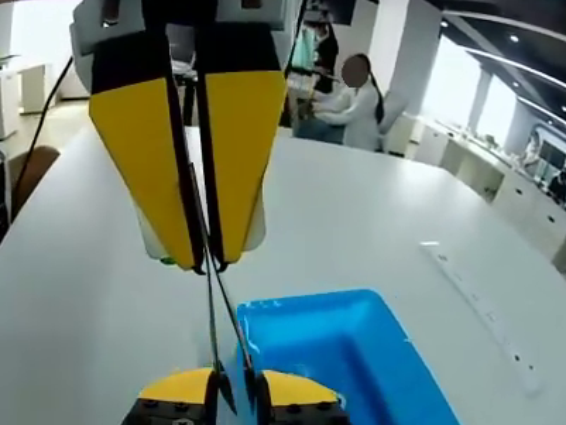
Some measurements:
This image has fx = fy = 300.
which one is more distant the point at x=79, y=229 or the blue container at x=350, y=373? the point at x=79, y=229
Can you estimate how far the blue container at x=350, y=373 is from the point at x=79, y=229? 12.2 inches
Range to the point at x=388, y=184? 25.9 inches
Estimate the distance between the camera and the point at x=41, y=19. 91.7 inches
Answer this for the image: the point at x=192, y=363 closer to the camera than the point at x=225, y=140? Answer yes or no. no
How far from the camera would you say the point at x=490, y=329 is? 12.0 inches
